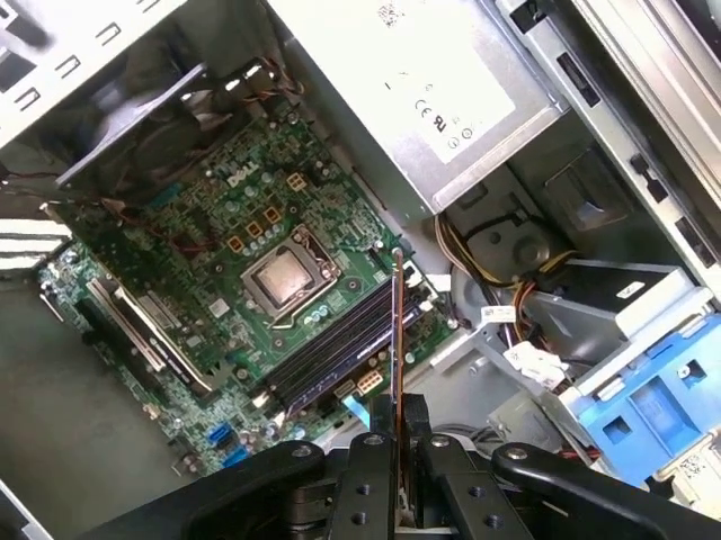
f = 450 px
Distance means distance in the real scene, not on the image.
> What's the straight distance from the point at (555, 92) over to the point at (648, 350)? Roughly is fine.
13 cm
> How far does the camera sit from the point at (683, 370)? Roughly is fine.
21 cm
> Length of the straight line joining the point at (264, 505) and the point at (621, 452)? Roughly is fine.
18 cm
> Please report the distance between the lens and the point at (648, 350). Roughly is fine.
21 cm
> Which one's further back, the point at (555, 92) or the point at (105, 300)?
the point at (105, 300)
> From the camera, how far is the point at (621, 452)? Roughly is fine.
21 cm
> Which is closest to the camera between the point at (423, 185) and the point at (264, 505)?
the point at (264, 505)
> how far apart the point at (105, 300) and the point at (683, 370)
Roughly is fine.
37 cm
